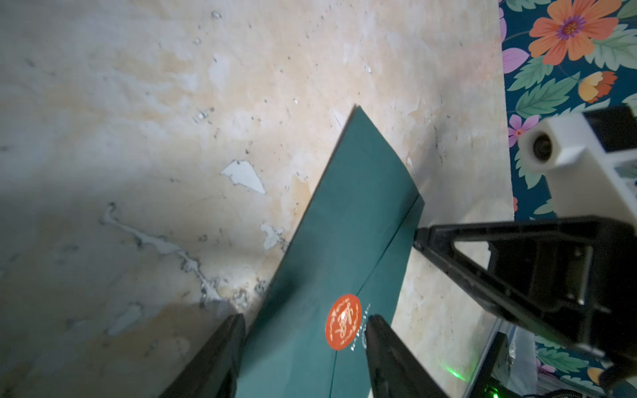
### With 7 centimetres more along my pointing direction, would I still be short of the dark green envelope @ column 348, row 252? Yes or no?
No

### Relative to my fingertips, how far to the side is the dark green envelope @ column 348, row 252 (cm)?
Best guess: 2.4 centimetres right.

